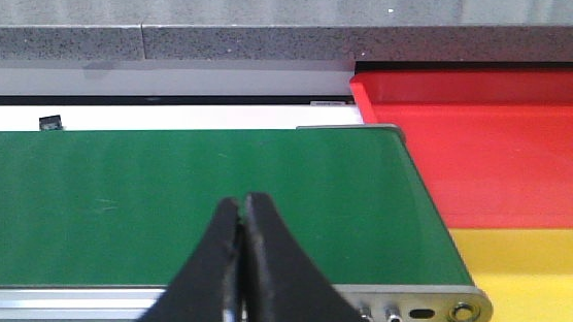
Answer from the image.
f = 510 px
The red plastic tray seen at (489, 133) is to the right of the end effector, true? yes
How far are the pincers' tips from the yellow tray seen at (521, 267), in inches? 11 inches
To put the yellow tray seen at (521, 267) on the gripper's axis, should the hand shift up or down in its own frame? down
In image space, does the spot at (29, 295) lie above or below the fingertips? below
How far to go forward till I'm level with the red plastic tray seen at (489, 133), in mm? 350 millimeters
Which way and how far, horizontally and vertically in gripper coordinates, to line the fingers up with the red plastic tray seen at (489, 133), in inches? 9 inches right, then 5 inches down
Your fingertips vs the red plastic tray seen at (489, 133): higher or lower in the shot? lower
